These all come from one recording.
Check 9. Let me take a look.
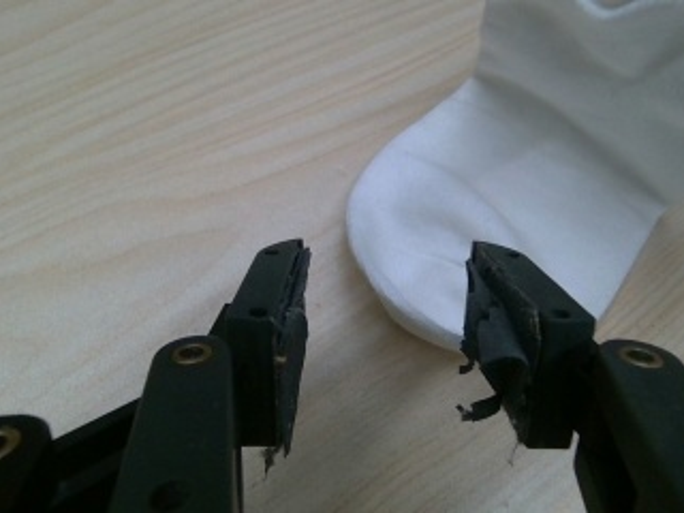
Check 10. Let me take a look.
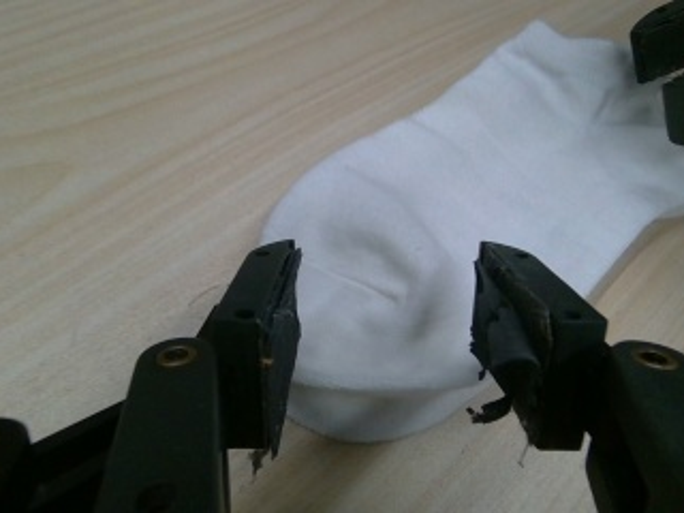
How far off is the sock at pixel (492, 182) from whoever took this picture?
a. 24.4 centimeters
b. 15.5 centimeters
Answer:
b
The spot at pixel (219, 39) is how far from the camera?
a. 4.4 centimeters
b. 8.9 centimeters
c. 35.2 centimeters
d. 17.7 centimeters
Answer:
d
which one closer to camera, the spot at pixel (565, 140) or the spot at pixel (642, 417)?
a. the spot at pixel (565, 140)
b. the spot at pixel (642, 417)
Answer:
b
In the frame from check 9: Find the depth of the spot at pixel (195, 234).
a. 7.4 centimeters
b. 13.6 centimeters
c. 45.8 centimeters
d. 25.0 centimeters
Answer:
b
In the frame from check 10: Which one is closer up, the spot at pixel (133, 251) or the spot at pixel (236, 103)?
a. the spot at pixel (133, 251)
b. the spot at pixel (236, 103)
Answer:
a
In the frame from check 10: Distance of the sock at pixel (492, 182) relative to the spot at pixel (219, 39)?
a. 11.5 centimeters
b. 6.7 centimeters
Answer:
a
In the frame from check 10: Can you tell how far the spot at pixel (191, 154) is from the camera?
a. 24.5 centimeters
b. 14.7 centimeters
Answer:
b
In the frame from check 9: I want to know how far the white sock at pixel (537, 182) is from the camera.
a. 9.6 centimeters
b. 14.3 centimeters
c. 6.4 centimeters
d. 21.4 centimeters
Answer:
b
